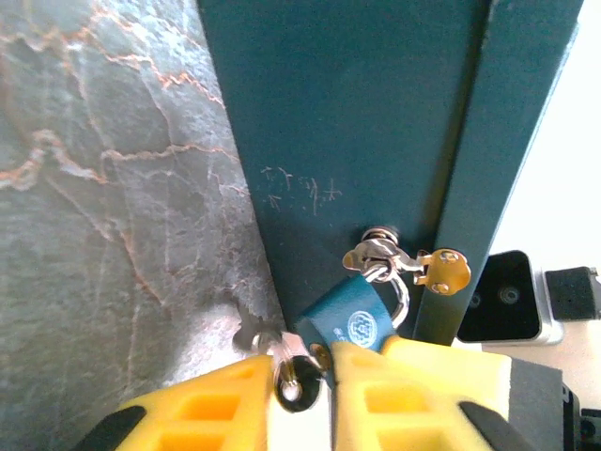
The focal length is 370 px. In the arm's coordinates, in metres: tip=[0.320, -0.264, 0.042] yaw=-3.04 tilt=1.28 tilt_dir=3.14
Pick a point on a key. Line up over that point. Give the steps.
Key: at (299, 381)
Spot straight below the gripper: (295, 361)
Offset right in the image ≈ -0.002 m
Offset up in the image ≈ -0.006 m
Image right, in the arm's axes = (cos(yaw), sin(yaw)) = (cos(-3.04), sin(-3.04)) = (-0.995, -0.101)
Image up, in the arm's axes = (-sin(yaw), cos(yaw)) = (0.101, -0.995)
Move = offset right * image right + offset up * image up = -0.002 * (-0.995, -0.101) + (-0.006) * (0.101, -0.995) = (0.001, 0.006) m
New position = tip + move = (0.320, -0.264) + (0.001, 0.006) = (0.321, -0.258) m
Length of the move = sqrt(0.001^2 + 0.006^2) = 0.006 m
Lined up to begin with (within 0.02 m)? 0.006 < 0.02, so yes
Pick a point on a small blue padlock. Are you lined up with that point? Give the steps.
Small blue padlock: at (355, 321)
Spot straight below the gripper: (295, 361)
Offset right in the image ≈ 0.015 m
Offset up in the image ≈ 0.001 m
Image right, in the arm's axes = (cos(yaw), sin(yaw)) = (cos(-3.04), sin(-3.04)) = (-0.995, -0.101)
Image up, in the arm's axes = (-sin(yaw), cos(yaw)) = (0.101, -0.995)
Move = offset right * image right + offset up * image up = 0.015 * (-0.995, -0.101) + 0.001 * (0.101, -0.995) = (-0.015, -0.003) m
New position = tip + move = (0.320, -0.264) + (-0.015, -0.003) = (0.305, -0.267) m
Length of the move = sqrt((-0.015)^2 + (-0.003)^2) = 0.015 m
Lined up (within 0.02 m)? 0.015 < 0.02, so yes
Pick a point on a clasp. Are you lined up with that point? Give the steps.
Clasp: at (380, 254)
Spot straight below the gripper: (295, 361)
Offset right in the image ≈ 0.029 m
Offset up in the image ≈ 0.017 m
Image right, in the arm's axes = (cos(yaw), sin(yaw)) = (cos(-3.04), sin(-3.04)) = (-0.995, -0.101)
Image up, in the arm's axes = (-sin(yaw), cos(yaw)) = (0.101, -0.995)
Move = offset right * image right + offset up * image up = 0.029 * (-0.995, -0.101) + 0.017 * (0.101, -0.995) = (-0.027, -0.020) m
New position = tip + move = (0.320, -0.264) + (-0.027, -0.020) = (0.293, -0.284) m
Length of the move = sqrt((-0.027)^2 + (-0.020)^2) = 0.034 m
Lined up (within 0.02 m)? 0.034 >= 0.02, so no
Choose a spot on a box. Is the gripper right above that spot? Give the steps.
Box: at (357, 141)
Spot straight below the gripper: (295, 361)
Offset right in the image ≈ 0.025 m
Offset up in the image ≈ 0.050 m
Image right, in the arm's axes = (cos(yaw), sin(yaw)) = (cos(-3.04), sin(-3.04)) = (-0.995, -0.101)
Image up, in the arm's axes = (-sin(yaw), cos(yaw)) = (0.101, -0.995)
Move = offset right * image right + offset up * image up = 0.025 * (-0.995, -0.101) + 0.050 * (0.101, -0.995) = (-0.020, -0.052) m
New position = tip + move = (0.320, -0.264) + (-0.020, -0.052) = (0.300, -0.316) m
Length of the move = sqrt((-0.020)^2 + (-0.052)^2) = 0.056 m
Lined up (within 0.02 m)? 0.056 >= 0.02, so no
